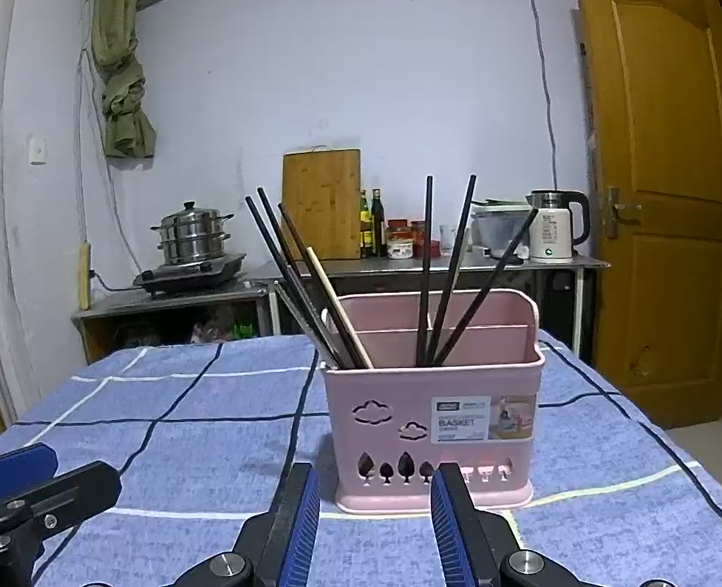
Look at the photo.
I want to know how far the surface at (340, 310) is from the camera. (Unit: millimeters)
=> approximately 326 mm
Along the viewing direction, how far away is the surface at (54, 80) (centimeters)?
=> approximately 122.8 cm
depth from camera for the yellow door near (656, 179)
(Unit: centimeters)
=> approximately 138.5 cm
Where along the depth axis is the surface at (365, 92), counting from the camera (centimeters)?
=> approximately 172.2 cm
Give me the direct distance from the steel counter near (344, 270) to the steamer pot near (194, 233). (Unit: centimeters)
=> approximately 55.1 cm
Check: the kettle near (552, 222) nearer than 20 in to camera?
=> no
